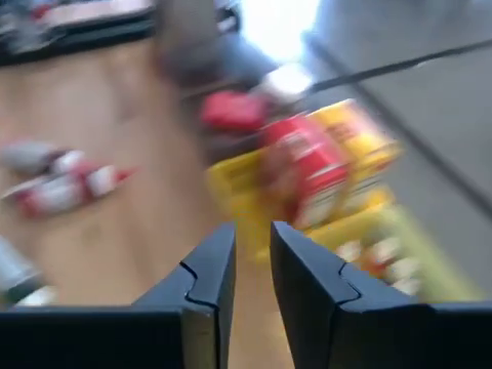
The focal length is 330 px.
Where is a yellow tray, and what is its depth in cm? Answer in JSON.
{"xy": [233, 179], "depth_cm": 36.9}
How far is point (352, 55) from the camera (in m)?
2.097
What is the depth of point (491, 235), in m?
1.320
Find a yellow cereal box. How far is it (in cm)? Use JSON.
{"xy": [371, 148], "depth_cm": 27.1}
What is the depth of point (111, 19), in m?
0.605
